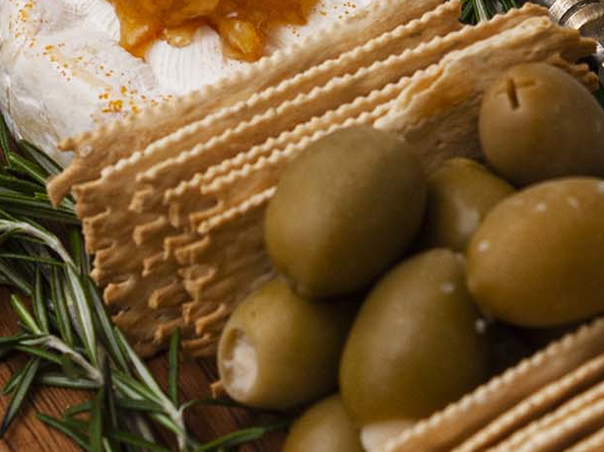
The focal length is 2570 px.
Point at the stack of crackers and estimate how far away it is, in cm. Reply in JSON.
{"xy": [256, 128], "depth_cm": 44.7}
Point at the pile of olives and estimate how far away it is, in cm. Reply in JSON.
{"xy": [452, 266], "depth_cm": 42.3}
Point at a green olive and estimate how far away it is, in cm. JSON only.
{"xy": [558, 254], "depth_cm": 41.1}
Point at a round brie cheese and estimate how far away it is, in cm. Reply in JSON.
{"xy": [85, 25], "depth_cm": 48.6}
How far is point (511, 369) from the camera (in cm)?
42.0
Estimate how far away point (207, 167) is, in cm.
44.6
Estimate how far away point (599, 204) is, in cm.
41.4
